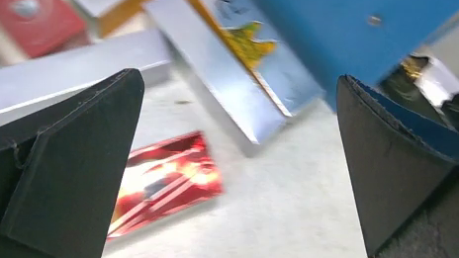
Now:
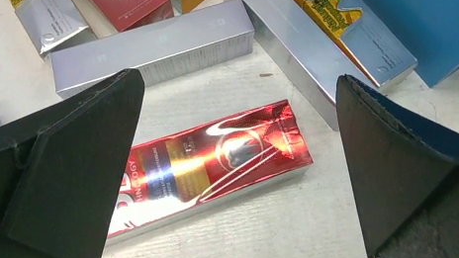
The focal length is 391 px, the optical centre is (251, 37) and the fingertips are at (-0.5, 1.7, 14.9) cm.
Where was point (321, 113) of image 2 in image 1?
[235, 141]
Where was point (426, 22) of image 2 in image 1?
[332, 57]
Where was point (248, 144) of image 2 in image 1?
[162, 176]
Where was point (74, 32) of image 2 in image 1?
out of view
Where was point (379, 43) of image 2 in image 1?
[289, 74]
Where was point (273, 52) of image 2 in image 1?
[190, 81]
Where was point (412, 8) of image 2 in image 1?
[320, 43]
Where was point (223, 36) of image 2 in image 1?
[139, 65]
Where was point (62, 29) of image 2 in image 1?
out of view
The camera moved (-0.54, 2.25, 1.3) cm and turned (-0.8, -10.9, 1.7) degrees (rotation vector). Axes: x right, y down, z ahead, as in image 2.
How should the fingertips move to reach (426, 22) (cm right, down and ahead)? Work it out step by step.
Same point in image 1: (332, 57)
Lens distortion: small
Without the rotation = (332, 57) rotated by (0.8, 10.9, -1.7) degrees = (414, 49)
Shift in y = 49 − 22 = 27 px
Pixels from centre = 49 − 37 = 12 px
Depth = (focal length × move down − pixels from centre × move ahead) / shift = (391 × 2.25 − 12 × 1.3) / 27 = (879.75 − 15.6) / 27 = 864.15 / 27 = 32.0 cm
Right of the camera ≈ 14.5 cm
Down from the camera ≈ -1.2 cm
Offset = (right, down, depth) − fingertips = (14.5, -1.2, 32.0) − (-0.5, 1.7, 14.9) = (15.0, -2.9, 17.1) cm
Between the fingers? no
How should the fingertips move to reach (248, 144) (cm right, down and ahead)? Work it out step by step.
Same point in image 1: (162, 176)
Lens distortion: small
Without the rotation = (162, 176) rotated by (0.8, 10.9, -1.7) degrees = (242, 168)
Shift in y = 168 − 144 = 24 px
Pixels from centre = 168 − 37 = 131 px
Depth = (focal length × move down − pixels from centre × move ahead) / shift = (391 × 2.25 − 131 × 1.3) / 24 = (879.75 − 170.3) / 24 = 709.45 / 24 = 29.6 cm
Right of the camera = (x − centre x) × depth / focal length = (248 − 251) × 29.6 / 391 = -0.2 cm
Down from the camera = (y − centre y) × depth / focal length = (144 − 37) × 29.6 / 391 = 8.1 cm
Offset = (right, down, depth) − fingertips = (-0.2, 8.1, 29.6) − (-0.5, 1.7, 14.9) = (0.3, 6.4, 14.7) cm
Between the fingers? no
